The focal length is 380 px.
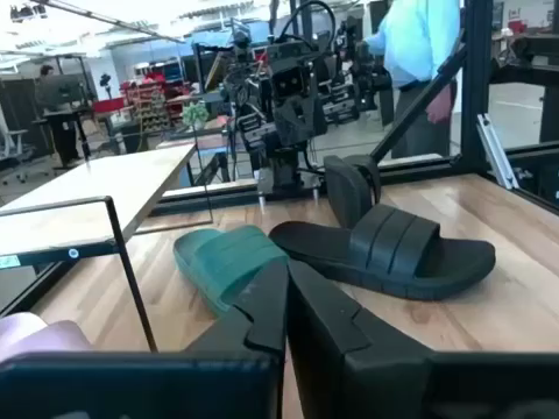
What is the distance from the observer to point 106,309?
45.6cm

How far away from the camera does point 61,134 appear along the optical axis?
3.955m

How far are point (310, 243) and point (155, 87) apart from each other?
13.451ft

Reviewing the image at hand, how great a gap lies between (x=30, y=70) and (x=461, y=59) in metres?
4.558

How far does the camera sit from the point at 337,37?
0.586 metres

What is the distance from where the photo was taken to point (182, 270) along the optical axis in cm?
49.5

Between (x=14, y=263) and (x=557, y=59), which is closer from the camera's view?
(x=14, y=263)

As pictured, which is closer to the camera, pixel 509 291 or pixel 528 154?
pixel 509 291

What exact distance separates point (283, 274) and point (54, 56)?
4.786 metres

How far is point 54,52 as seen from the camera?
387.9 cm

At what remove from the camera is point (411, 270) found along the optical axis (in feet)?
1.299

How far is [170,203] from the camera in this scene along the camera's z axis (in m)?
0.796

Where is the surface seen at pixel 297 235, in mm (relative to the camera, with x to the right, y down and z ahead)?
(24, 36, 526)

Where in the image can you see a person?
(417, 47)

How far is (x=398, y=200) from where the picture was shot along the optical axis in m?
0.665

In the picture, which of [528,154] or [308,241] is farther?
[528,154]

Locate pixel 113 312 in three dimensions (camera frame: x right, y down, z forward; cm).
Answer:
(-20.3, 12.6, 44.8)

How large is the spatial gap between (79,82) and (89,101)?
0.744 ft
